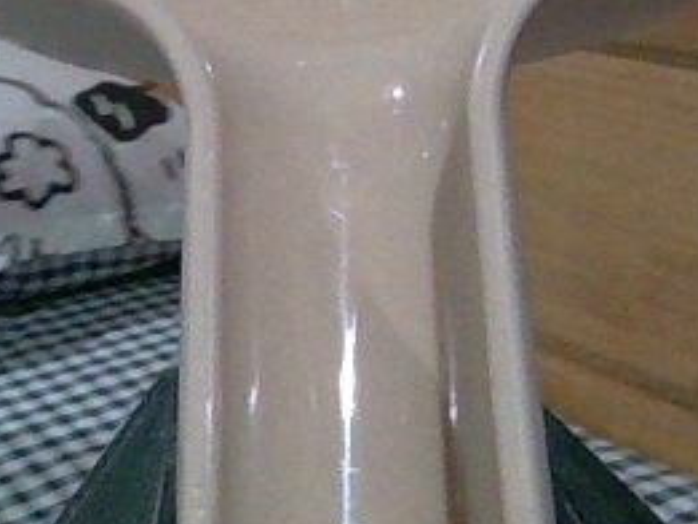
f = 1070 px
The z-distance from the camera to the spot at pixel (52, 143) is 80.9 cm.
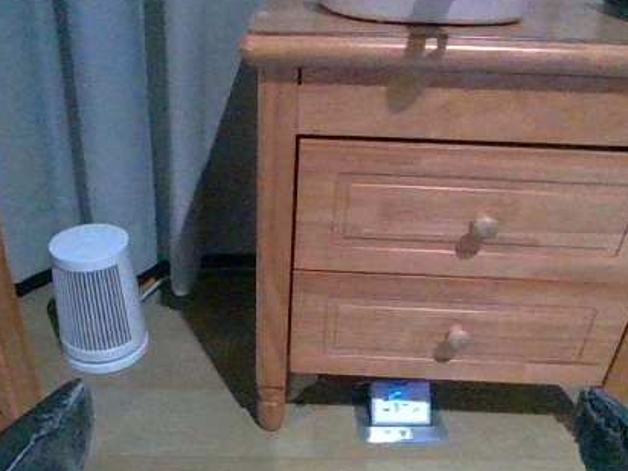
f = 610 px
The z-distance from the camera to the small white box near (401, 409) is 78.2 cm.
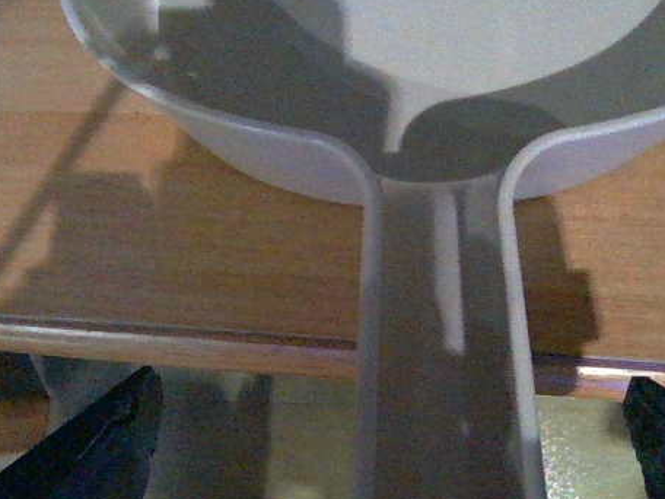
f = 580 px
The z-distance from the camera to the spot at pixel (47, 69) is 21.4 cm.
